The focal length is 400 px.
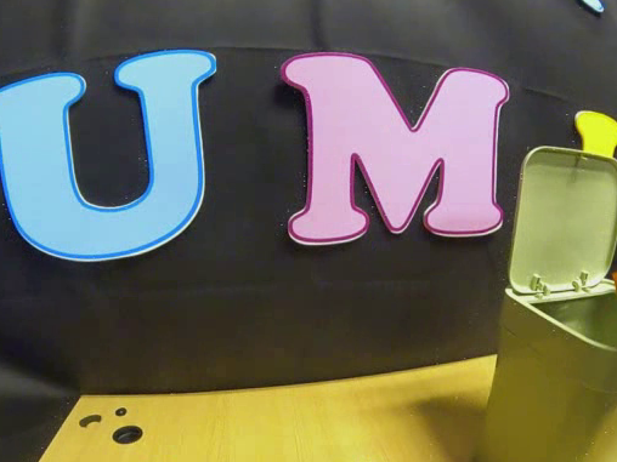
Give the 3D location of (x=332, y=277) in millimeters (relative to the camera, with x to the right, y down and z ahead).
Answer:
(36, 77, 575)

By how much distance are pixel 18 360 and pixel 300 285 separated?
0.50 m

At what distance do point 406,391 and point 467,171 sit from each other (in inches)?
17.27

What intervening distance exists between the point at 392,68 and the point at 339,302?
0.41 m

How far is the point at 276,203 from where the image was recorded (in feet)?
1.73

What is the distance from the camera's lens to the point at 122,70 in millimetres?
425

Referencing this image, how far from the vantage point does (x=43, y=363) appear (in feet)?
1.66

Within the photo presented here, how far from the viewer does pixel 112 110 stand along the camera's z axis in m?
0.44

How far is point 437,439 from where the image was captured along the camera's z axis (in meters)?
0.48

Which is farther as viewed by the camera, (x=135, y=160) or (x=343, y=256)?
(x=343, y=256)

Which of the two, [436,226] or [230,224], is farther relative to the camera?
[436,226]

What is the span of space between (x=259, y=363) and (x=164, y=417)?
201 millimetres

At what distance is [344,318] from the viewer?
0.60 metres

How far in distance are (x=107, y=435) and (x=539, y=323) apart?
64.9 cm

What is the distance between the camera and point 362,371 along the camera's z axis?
644 mm

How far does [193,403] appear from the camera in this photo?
0.60 metres

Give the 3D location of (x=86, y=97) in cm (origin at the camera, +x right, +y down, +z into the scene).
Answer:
(-27.4, -21.3, 42.1)

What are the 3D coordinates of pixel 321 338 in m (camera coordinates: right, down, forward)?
(0.023, 0.196, 0.604)

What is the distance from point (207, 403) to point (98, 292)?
297mm

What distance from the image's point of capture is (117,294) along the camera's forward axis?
512 millimetres
